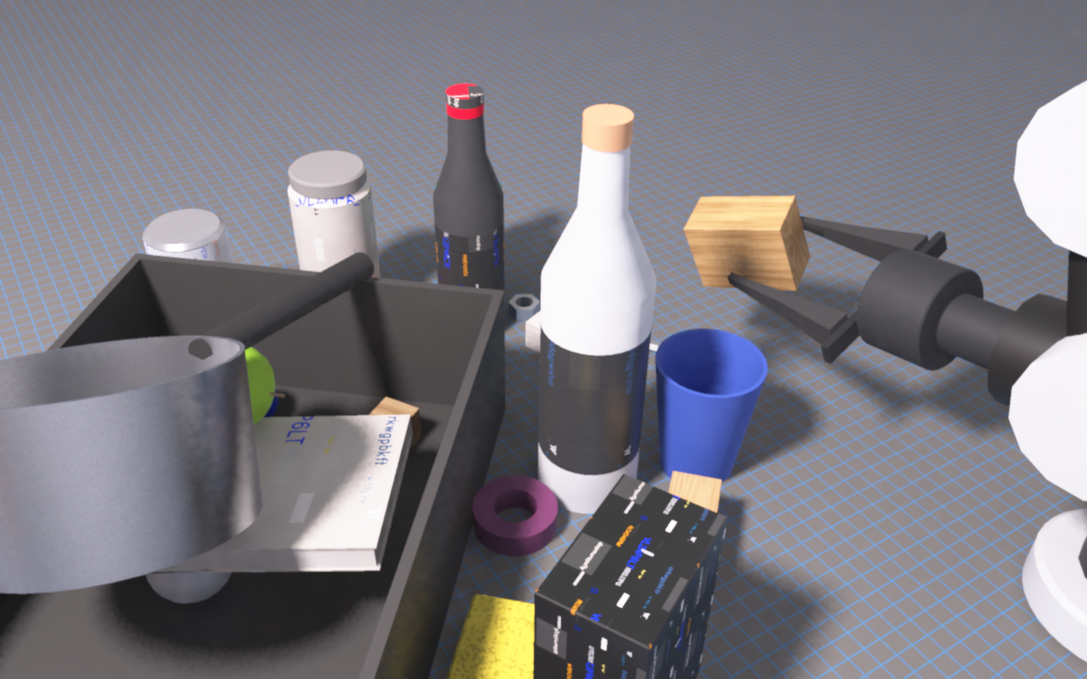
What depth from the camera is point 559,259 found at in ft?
2.064

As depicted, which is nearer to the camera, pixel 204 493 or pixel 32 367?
pixel 204 493

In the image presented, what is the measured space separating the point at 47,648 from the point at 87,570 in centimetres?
18.8

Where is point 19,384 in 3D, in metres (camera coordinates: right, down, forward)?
(-0.319, 0.028, 0.599)

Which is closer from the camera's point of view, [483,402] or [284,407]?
[483,402]

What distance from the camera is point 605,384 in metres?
0.658

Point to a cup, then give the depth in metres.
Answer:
(701, 418), 0.701 metres

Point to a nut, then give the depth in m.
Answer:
(523, 307), 0.920 m

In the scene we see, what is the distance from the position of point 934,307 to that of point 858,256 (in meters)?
0.393

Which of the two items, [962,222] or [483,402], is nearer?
[483,402]

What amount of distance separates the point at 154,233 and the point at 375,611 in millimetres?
372

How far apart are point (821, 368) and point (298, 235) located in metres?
0.475

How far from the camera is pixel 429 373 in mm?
806

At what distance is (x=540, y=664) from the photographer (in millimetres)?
515

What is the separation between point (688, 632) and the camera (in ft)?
1.749

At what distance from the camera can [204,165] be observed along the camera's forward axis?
1.165m

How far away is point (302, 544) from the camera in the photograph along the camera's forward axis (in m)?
0.591

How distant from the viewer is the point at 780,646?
643 millimetres

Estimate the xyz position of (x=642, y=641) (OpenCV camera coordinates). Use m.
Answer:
(0.046, 0.141, 0.461)
